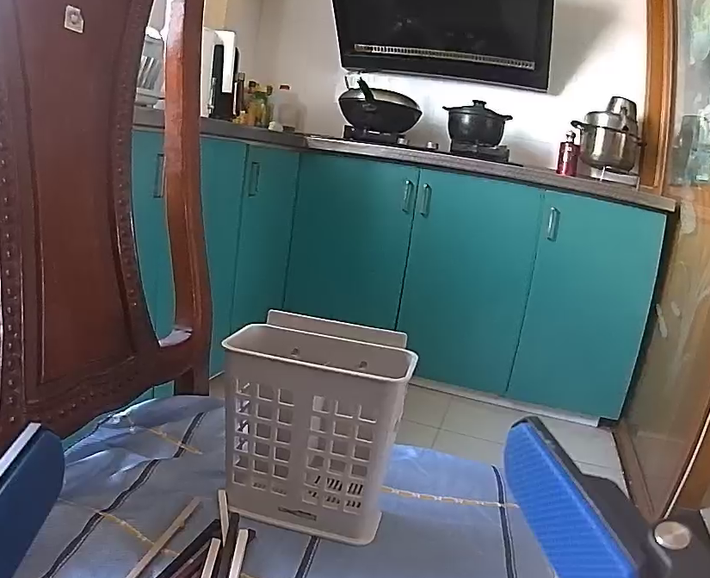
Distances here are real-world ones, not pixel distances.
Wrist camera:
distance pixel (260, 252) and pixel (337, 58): About 1.11 meters.
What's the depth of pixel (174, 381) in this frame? About 0.59 meters.
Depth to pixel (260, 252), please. About 1.68 meters.
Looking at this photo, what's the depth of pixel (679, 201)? About 1.48 meters.
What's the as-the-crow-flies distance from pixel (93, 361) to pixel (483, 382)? About 1.54 meters.
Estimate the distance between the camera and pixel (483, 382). About 1.78 meters.
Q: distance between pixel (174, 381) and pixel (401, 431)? About 1.03 meters.
